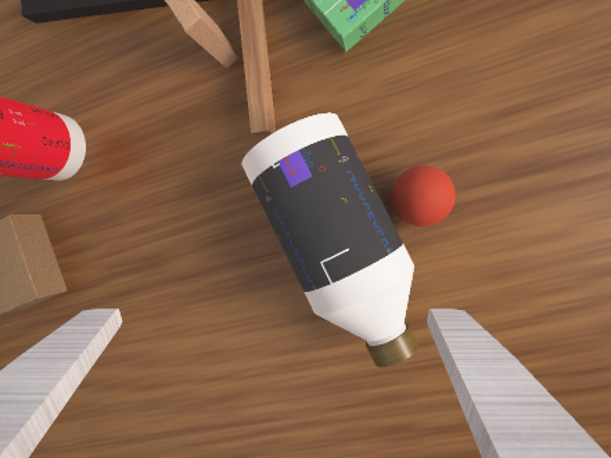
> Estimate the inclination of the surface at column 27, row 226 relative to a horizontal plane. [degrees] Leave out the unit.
90
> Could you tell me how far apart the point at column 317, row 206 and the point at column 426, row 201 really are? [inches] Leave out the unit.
2.6
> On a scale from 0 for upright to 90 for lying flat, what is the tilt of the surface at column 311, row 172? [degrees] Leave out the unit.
77
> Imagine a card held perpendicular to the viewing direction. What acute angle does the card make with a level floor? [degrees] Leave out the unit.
13
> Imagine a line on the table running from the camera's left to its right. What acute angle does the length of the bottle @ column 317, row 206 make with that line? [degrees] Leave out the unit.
63
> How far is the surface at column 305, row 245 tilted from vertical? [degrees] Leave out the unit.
66
